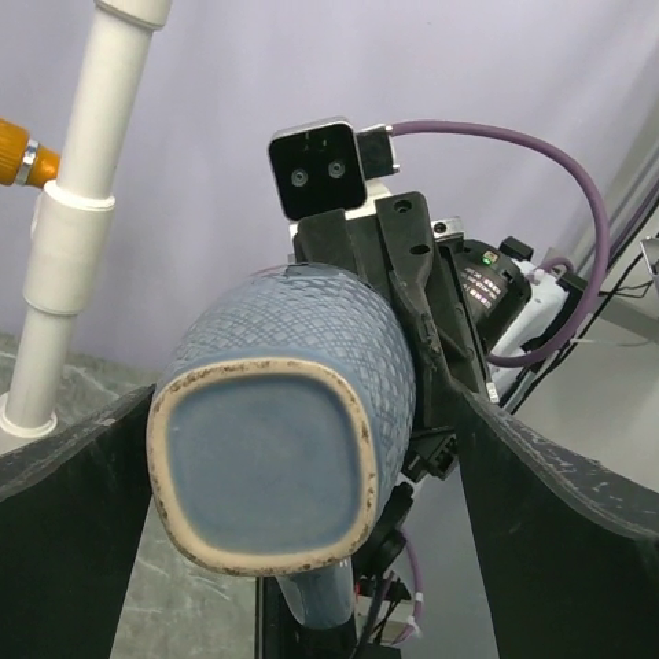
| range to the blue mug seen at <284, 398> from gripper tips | 4.0cm |
